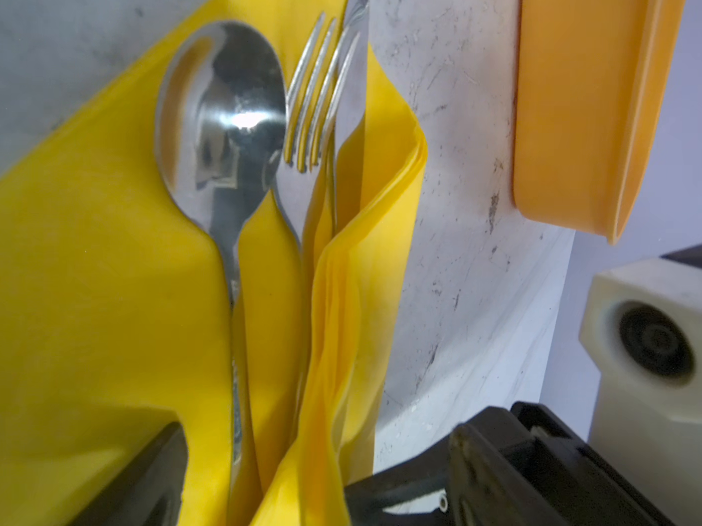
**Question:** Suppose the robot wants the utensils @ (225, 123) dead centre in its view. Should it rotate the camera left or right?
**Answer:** left

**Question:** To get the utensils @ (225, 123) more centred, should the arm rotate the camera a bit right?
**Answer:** no

